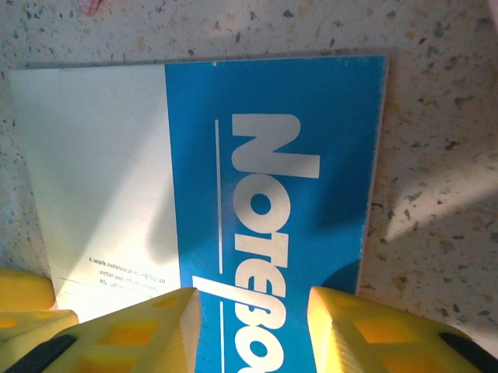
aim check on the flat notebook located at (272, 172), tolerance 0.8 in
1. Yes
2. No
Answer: 2. No
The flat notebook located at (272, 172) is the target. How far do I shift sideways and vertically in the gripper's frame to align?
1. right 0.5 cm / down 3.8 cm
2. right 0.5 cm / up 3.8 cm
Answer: 2. right 0.5 cm / up 3.8 cm
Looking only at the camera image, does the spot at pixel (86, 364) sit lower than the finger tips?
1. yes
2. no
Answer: 1. yes
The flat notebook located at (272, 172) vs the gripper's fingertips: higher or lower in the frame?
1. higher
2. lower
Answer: 1. higher
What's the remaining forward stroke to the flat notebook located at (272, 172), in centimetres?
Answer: 1.2 cm
